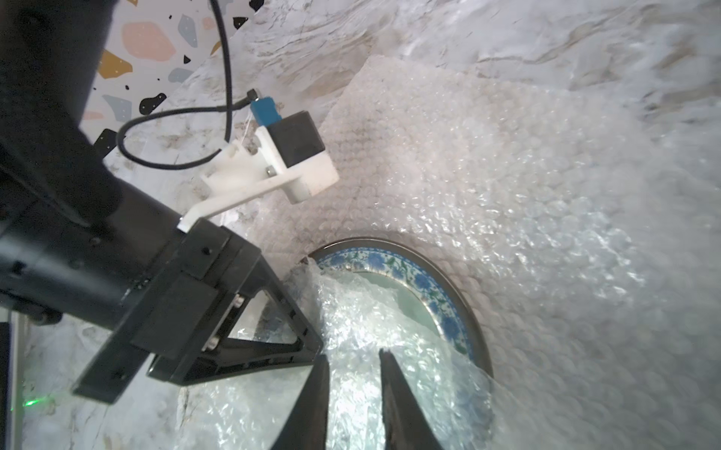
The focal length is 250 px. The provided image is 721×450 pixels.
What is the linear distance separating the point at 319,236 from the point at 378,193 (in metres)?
0.059

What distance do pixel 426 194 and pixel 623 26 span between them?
0.619 ft

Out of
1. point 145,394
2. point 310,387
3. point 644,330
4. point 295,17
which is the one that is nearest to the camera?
point 310,387

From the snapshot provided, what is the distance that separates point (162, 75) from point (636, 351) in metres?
0.622

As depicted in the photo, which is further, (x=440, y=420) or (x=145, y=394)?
(x=145, y=394)

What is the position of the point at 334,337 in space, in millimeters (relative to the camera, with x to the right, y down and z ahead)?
(-14, 71, 170)

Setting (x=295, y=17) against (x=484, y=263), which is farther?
(x=295, y=17)

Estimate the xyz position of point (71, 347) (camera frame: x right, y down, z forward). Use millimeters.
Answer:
(-292, 120, 260)

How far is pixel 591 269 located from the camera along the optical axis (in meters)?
0.147

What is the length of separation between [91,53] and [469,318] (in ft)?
0.644

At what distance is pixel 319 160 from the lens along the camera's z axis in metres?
0.151

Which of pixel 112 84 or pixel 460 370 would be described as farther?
pixel 112 84

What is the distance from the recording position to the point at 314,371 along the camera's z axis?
8.3cm

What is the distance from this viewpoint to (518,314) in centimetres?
15.1

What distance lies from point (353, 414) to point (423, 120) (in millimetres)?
210

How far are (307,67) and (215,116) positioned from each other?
0.130m

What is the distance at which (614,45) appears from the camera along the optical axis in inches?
7.35

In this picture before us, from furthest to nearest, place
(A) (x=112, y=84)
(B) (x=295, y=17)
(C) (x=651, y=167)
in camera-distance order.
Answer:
(A) (x=112, y=84) > (B) (x=295, y=17) > (C) (x=651, y=167)

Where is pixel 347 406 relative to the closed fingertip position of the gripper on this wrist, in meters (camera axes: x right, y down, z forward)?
(-0.005, 0.054, 0.060)

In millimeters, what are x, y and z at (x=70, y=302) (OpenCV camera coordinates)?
(-113, 29, 99)

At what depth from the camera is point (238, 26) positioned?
1.426 feet

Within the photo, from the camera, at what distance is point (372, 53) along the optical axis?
264 mm

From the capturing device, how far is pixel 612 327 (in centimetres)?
13.6

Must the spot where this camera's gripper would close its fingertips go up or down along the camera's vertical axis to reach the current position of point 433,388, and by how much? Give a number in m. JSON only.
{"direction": "down", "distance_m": 0.038}

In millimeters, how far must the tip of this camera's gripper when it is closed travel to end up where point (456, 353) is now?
79

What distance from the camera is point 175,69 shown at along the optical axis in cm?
42.6

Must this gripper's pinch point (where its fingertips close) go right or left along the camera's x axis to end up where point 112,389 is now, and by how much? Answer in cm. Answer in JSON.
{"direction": "left", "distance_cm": 8.6}
